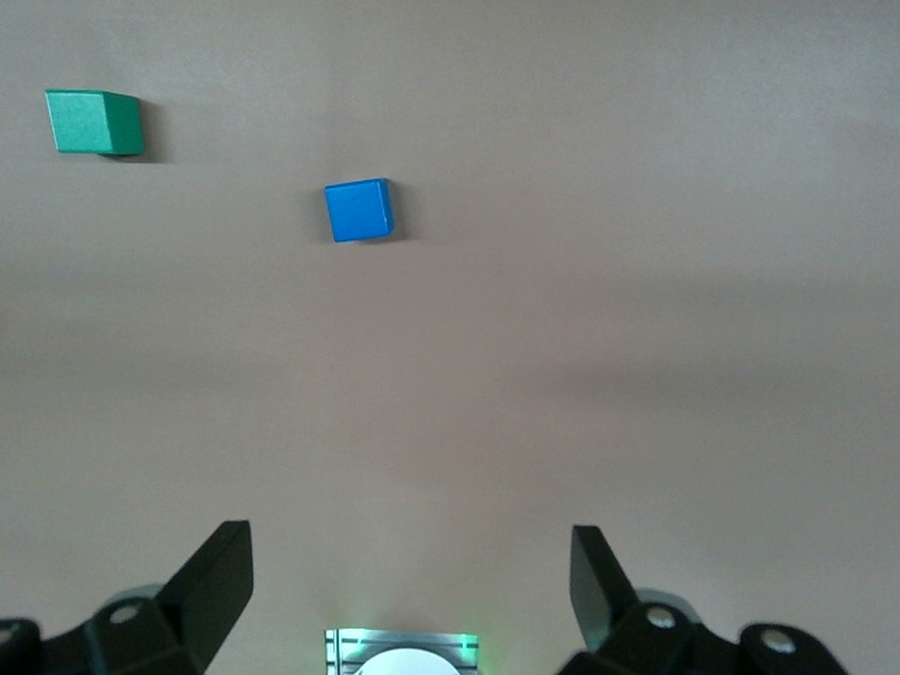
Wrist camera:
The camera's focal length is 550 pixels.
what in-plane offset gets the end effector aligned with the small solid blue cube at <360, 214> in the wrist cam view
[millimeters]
Left by 68 mm and up by 133 mm
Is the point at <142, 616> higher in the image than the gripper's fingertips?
No
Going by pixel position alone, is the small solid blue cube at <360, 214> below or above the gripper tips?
Above
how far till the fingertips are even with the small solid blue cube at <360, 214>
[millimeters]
About 337 mm
